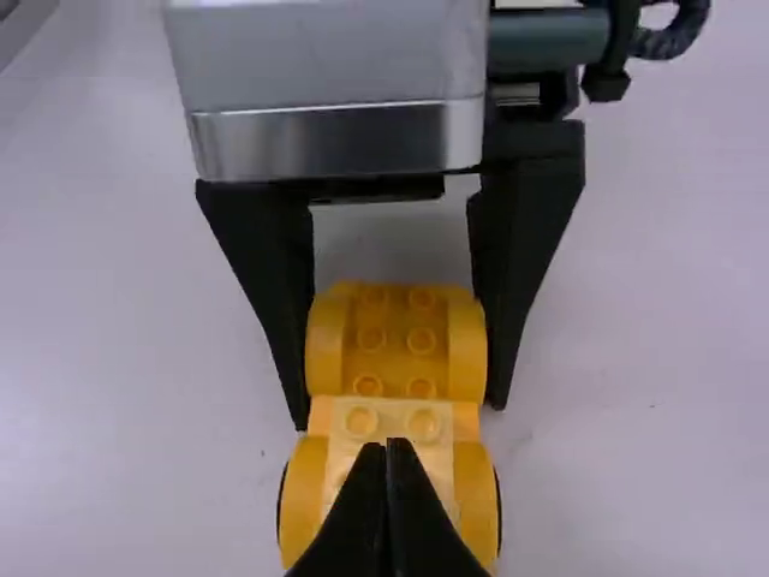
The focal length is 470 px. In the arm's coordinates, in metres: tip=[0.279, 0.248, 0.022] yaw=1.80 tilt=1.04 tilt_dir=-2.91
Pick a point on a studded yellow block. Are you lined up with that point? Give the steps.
Studded yellow block: at (393, 351)
Where the gripper would land if lowered straight down: (392, 516)
Offset right in the picture ~ 0.002 m
Offset up in the picture ~ 0.039 m
Picture right, in the arm's axes = (cos(yaw), sin(yaw)) = (cos(1.80), sin(1.80)) = (-0.227, 0.974)
Picture up, in the arm's axes = (-sin(yaw), cos(yaw)) = (-0.974, -0.227)
Move = offset right * picture right + offset up * picture up = 0.002 * (-0.227, 0.974) + 0.039 * (-0.974, -0.227) = (-0.038, -0.007) m
Goal = tip + move = (0.279, 0.248) + (-0.038, -0.007) = (0.241, 0.241) m
Distance to move = sqrt((-0.038)**2 + (-0.007)**2) = 0.039 m
Lined up (within 0.02 m)? 0.039 >= 0.02, so no
